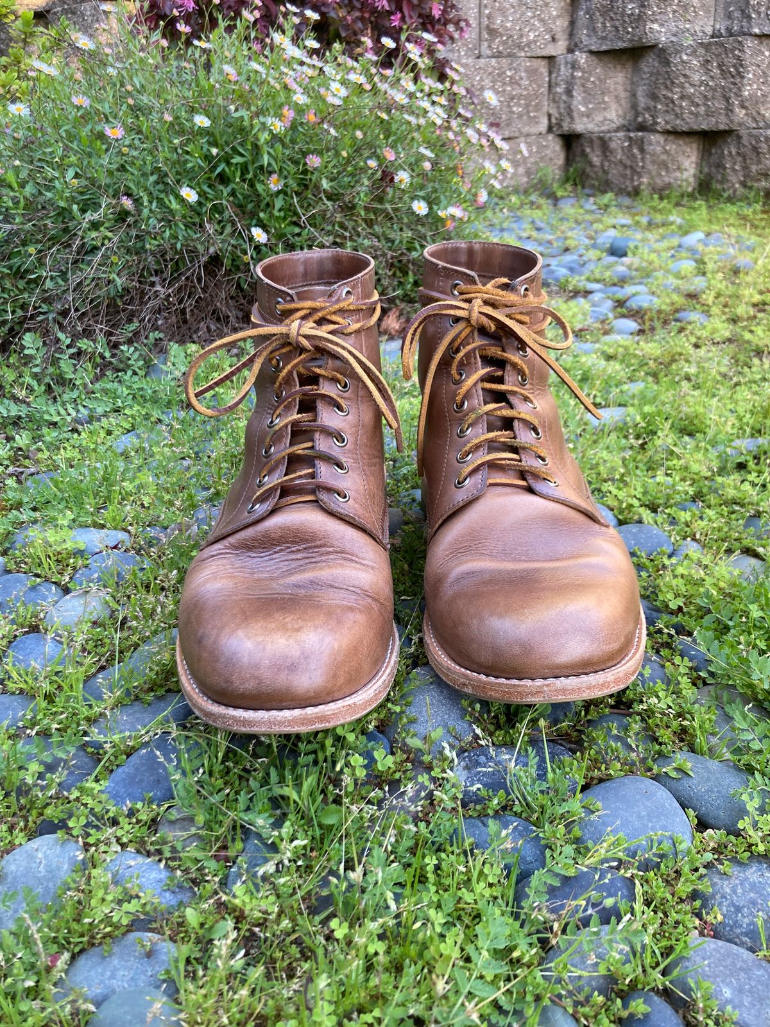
* **measured depth of the gray stone pebble at pixel 503,768:** 51 cm
* **closest to lens, the boot tongue at pixel 308,400 or the surface at 307,206:** the boot tongue at pixel 308,400
* **est. distance the rough concrete block at pixel 638,160 to the boot sole at pixel 296,715:** 151 cm
* **closest to lens, the rough concrete block at pixel 638,160 or the brown leather boot at pixel 300,513:** the brown leather boot
* **distant one of the boot sole at pixel 296,715, the surface at 153,673:** the surface at 153,673
* **the surface at 108,155 camera depth:** 91 cm
* **real distance the boot tongue at pixel 308,400 to the surface at 153,673:** 18 cm
